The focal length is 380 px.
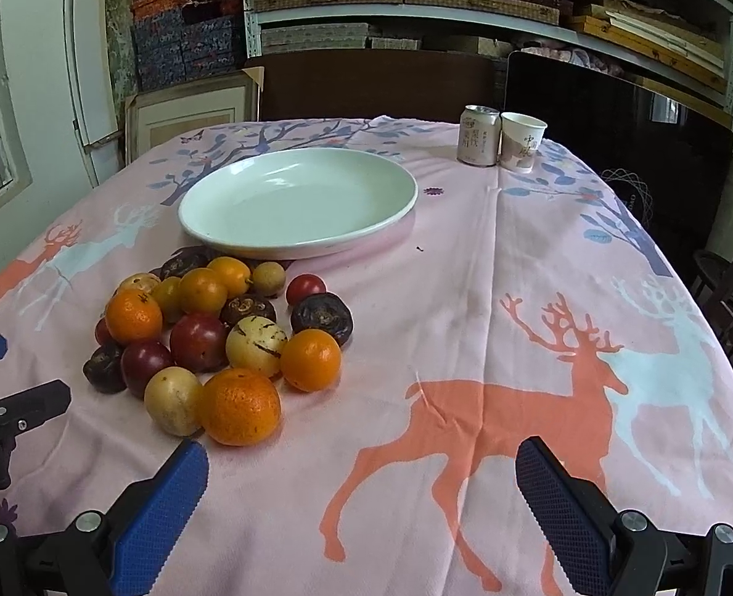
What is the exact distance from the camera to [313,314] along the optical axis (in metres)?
0.252

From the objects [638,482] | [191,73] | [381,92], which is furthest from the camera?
[191,73]

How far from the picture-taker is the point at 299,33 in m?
1.147

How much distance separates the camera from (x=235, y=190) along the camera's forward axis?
0.439m

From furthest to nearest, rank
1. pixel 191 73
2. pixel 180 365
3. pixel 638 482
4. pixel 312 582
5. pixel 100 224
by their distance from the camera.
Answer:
pixel 191 73, pixel 100 224, pixel 180 365, pixel 638 482, pixel 312 582

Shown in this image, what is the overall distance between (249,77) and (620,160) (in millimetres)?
1339

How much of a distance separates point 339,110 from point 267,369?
125.2cm

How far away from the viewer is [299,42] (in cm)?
116.8

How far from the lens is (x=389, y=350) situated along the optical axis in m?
0.255

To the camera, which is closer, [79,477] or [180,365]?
[79,477]

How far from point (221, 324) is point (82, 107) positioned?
61.64 inches

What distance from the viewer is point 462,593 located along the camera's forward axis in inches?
5.04

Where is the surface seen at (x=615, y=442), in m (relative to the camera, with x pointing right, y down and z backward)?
(0.157, 0.086, -0.188)

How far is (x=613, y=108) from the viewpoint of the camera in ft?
3.130

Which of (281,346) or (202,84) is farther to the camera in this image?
(202,84)

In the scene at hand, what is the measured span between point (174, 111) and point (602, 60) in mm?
1669

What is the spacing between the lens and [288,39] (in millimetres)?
1164

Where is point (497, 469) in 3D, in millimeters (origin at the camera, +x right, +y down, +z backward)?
(71, 91, -181)

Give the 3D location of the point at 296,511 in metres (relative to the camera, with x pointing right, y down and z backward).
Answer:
(-0.035, 0.105, -0.164)

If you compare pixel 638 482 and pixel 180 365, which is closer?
pixel 638 482

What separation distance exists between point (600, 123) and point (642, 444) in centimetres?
122.4

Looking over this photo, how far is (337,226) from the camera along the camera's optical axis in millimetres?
377

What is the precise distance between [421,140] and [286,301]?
0.465 meters
